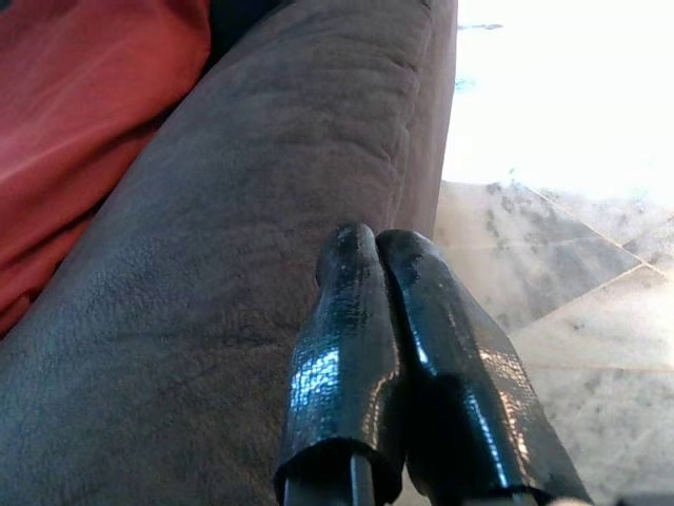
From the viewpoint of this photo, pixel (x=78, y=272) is two hundred twenty-eight millimetres away.
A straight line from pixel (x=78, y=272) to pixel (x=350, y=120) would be one hundred eighty millimetres long.
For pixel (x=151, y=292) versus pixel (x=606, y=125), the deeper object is pixel (x=606, y=125).
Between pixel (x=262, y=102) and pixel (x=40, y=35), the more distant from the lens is pixel (x=40, y=35).
